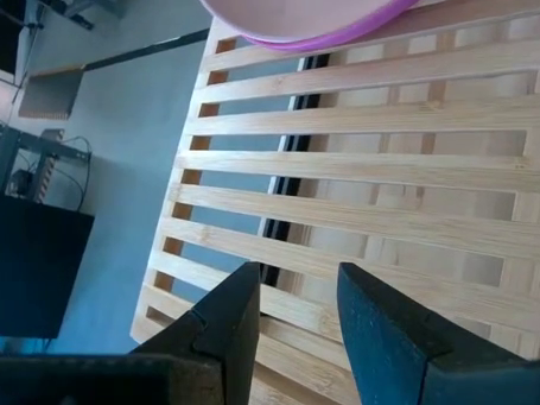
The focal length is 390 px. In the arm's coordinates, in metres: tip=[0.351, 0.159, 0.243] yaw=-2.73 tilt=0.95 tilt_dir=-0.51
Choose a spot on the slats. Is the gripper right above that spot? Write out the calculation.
Slats: at (395, 170)
Spot straight below the gripper: (416, 306)
Error right in the picture ≈ 0.001 m
Error up in the picture ≈ 0.065 m
Picture right, in the arm's axes = (cos(yaw), sin(yaw)) = (cos(-2.73), sin(-2.73)) = (-0.916, -0.400)
Picture up, in the arm's axes = (-sin(yaw), cos(yaw)) = (0.400, -0.916)
Move = error right · picture right + error up · picture up = 0.001 · (-0.916, -0.400) + 0.065 · (0.400, -0.916) = (0.025, -0.060) m
New position = tip + move = (0.351, 0.159) + (0.025, -0.060) = (0.376, 0.099) m
Distance to move = √(0.025² + (-0.060)²) = 0.065 m
Lined up (within 0.02 m)? 0.065 ≥ 0.02, so no
